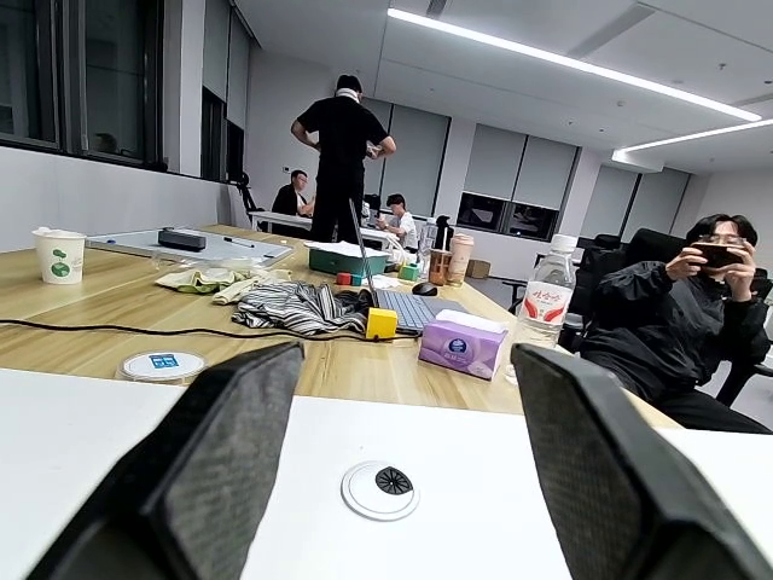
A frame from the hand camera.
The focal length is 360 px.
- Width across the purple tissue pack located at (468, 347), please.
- 11.6 centimetres
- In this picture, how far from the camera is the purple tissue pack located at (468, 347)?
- 55.8 centimetres
